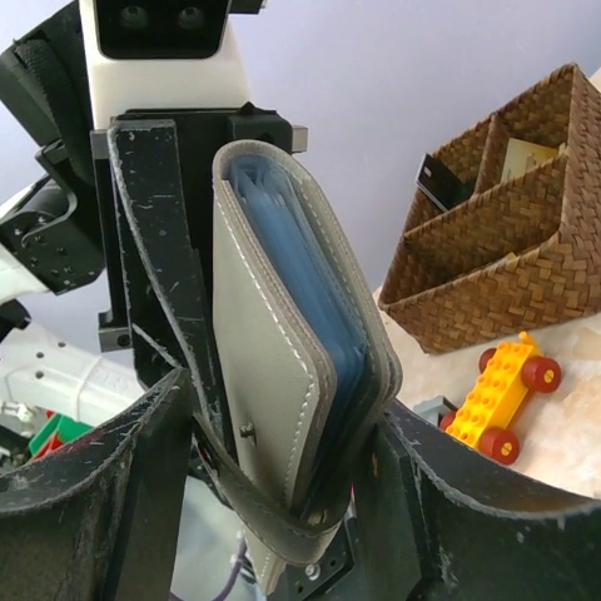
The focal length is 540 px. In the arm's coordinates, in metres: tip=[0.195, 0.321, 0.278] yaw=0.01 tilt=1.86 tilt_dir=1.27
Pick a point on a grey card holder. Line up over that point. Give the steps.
Grey card holder: pixel (296, 457)
Where the gripper would land: (268, 378)
Gap right in the picture: about 0.012 m
Gap up in the picture: about -0.044 m
Picture right, in the arm's axes = (cos(yaw), sin(yaw)) = (cos(0.01), sin(0.01)) = (1.000, 0.010)
Picture up, in the arm's axes = (-sin(yaw), cos(yaw)) = (-0.010, 1.000)
Move = gap right * picture right + gap up * picture up = 0.012 * (1.000, 0.010) + (-0.044) * (-0.010, 1.000) = (0.012, -0.044) m
Goal = tip + move = (0.195, 0.321) + (0.012, -0.044) = (0.207, 0.277) m
Distance to move = sqrt(0.012^2 + (-0.044)^2) = 0.046 m
Already lined up (within 0.02 m)? 0.046 >= 0.02, so no
